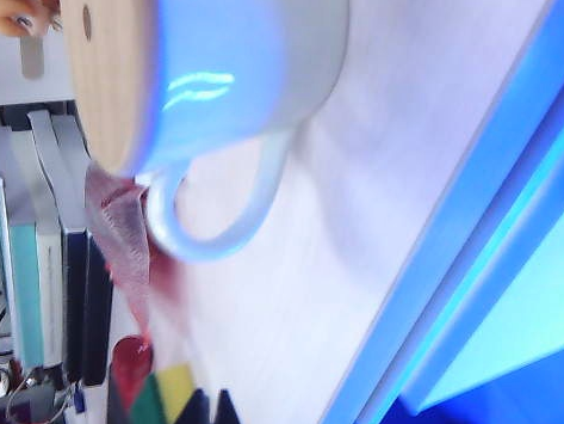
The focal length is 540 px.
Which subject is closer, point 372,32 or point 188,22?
point 188,22

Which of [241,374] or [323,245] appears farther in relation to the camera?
[241,374]

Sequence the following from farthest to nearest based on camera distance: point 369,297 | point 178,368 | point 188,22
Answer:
1. point 178,368
2. point 369,297
3. point 188,22

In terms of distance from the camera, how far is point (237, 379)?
1.060ft

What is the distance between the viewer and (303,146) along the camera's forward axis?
22.4cm

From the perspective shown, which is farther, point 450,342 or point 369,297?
point 450,342

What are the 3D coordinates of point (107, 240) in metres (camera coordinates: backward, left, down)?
(-0.417, 0.135, 0.022)

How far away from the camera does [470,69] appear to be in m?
0.147

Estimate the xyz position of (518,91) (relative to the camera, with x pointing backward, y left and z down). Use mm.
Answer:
(-143, -61, -31)

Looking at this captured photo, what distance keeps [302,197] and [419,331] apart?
71 mm

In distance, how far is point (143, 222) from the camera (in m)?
0.375

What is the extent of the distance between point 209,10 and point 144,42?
21mm

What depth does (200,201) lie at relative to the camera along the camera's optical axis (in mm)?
333

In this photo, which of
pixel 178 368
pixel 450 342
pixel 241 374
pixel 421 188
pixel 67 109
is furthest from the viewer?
pixel 67 109

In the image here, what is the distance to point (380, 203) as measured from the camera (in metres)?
0.187

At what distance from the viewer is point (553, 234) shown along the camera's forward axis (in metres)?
0.200

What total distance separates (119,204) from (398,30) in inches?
10.40

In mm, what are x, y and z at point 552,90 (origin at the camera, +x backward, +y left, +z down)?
(-148, -73, -33)

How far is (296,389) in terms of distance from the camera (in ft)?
0.859

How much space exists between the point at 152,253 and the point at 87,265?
19.5 centimetres

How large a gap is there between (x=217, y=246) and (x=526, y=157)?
0.340 ft

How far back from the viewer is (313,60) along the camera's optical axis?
18.1 cm

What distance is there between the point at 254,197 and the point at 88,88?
0.071m
